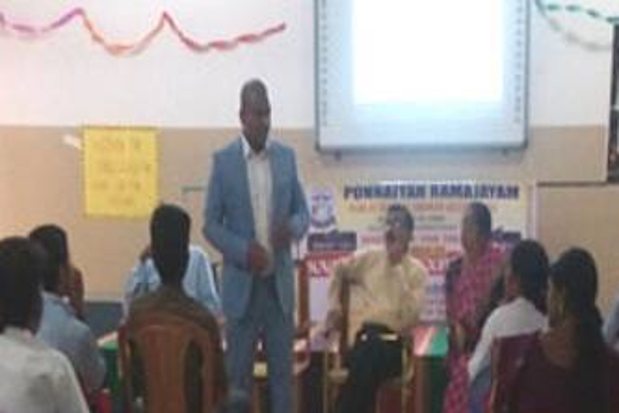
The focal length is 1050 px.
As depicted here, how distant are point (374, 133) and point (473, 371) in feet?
8.99

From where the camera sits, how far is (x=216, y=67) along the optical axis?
6281 millimetres

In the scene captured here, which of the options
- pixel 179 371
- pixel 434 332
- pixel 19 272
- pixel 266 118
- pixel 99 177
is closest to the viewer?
pixel 19 272

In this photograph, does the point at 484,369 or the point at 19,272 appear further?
the point at 484,369

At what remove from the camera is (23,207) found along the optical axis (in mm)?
6590

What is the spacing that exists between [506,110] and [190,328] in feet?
10.1

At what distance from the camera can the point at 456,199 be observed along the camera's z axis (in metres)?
5.98

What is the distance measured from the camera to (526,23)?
586 cm

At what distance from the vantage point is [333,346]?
4.77 metres

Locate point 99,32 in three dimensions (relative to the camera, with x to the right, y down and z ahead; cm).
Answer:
(-126, -104, 642)

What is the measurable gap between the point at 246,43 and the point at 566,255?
362 centimetres

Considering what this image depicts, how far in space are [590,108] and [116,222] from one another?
2898 millimetres

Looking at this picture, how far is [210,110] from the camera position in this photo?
632cm

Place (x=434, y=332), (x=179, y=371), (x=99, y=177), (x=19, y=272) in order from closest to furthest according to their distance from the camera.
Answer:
(x=19, y=272)
(x=179, y=371)
(x=434, y=332)
(x=99, y=177)

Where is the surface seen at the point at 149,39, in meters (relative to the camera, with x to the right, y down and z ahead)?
(-0.95, -0.99, 6.35)

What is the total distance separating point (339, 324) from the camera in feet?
15.8

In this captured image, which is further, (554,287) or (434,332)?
(434,332)

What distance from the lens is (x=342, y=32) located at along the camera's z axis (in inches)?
239

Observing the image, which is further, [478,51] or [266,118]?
[478,51]

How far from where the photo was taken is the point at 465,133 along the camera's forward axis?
596cm

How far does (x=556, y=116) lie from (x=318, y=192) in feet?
4.70

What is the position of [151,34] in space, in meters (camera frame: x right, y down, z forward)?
(-0.94, -1.02, 6.35)

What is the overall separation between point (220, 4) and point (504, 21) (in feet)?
5.44
